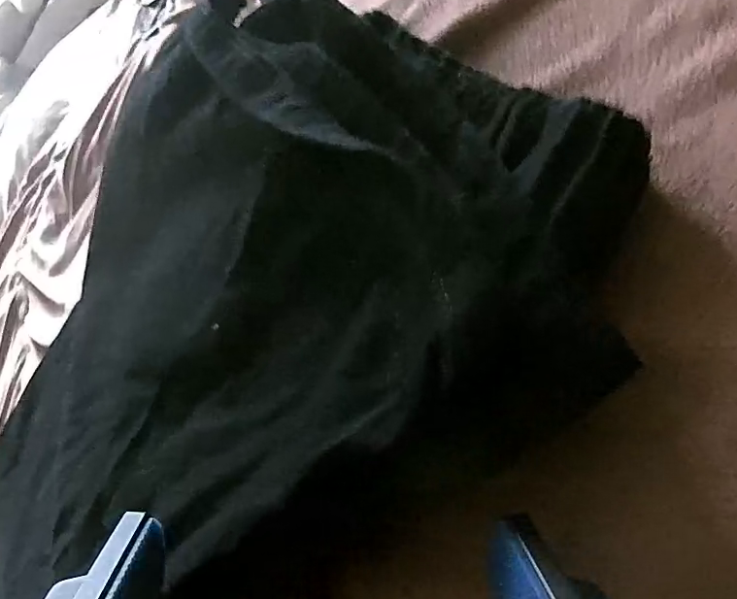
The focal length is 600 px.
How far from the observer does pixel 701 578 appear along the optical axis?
108 mm

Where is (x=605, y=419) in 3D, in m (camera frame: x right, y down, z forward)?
(0.059, 0.028, 0.142)

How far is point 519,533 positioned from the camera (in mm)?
103

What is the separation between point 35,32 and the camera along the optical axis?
1424 mm

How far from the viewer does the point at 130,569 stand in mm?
94

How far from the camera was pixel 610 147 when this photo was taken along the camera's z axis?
146 millimetres

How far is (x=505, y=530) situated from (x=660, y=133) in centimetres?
12.4

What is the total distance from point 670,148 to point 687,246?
1.28 inches

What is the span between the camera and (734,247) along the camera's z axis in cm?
13.3

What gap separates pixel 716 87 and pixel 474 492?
0.137 meters

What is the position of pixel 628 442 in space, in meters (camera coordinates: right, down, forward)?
(0.063, 0.032, 0.136)

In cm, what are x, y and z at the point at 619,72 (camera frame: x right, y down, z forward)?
(8.2, -7.7, 18.0)

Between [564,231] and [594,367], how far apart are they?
3.7 cm

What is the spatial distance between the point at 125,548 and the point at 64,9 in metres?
1.748

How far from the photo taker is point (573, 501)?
138mm

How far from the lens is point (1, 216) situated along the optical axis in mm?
1109

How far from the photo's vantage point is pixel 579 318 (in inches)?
4.86
